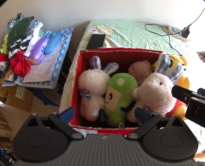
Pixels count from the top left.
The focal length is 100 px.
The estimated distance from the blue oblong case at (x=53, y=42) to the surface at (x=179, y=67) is 55 cm.
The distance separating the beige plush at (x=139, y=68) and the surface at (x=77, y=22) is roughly 58 cm.
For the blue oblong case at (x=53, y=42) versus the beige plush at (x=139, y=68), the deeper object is the blue oblong case.
